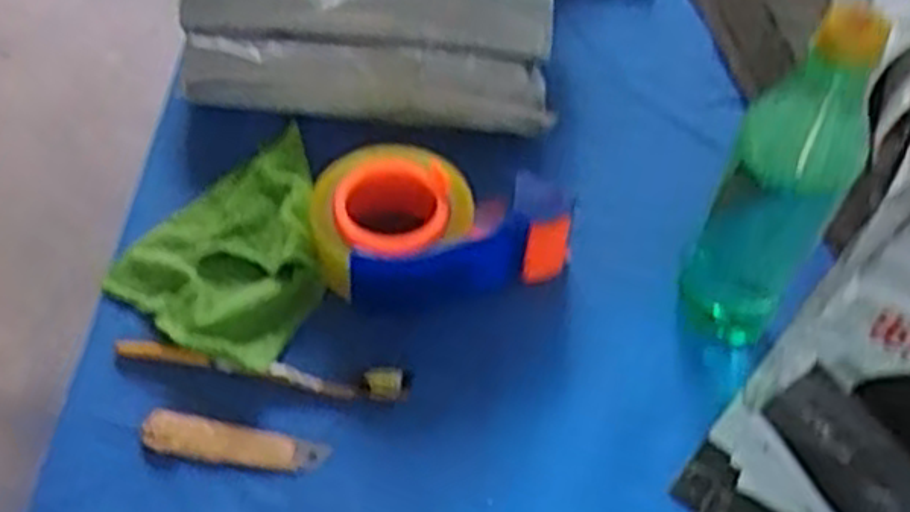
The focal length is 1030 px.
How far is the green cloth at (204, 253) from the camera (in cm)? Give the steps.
Edge pixels: (103, 293), (303, 142)
Actual span across the line of sight ≈ 16.8 cm
Apparent span = √((303 - 103)² + (293 - 142)²) = 251 px
Distance = focal length · actual span / apparent span = 1030 · 16.8 / 251 = 68.9 cm
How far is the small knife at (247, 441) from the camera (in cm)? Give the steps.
Edge pixels: (140, 428), (323, 461)
Actual span across the line of sight ≈ 11.0 cm
Apparent span = √((323 - 140)² + (461 - 428)²) = 186 px
Distance = focal length · actual span / apparent span = 1030 · 11.0 / 186 = 60.9 cm
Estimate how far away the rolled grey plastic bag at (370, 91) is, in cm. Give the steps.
Edge pixels: (182, 65), (546, 98)
Actual span across the line of sight ≈ 27.5 cm
Apparent span = √((546 - 182)² + (98 - 65)²) = 365 px
Distance = focal length · actual span / apparent span = 1030 · 27.5 / 365 = 77.6 cm
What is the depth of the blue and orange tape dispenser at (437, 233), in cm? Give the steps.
Edge pixels: (309, 222), (572, 222)
Actual span across the line of sight ≈ 17.5 cm
Apparent span = 572 - 309 = 263 px
Distance = focal length · actual span / apparent span = 1030 · 17.5 / 263 = 68.5 cm
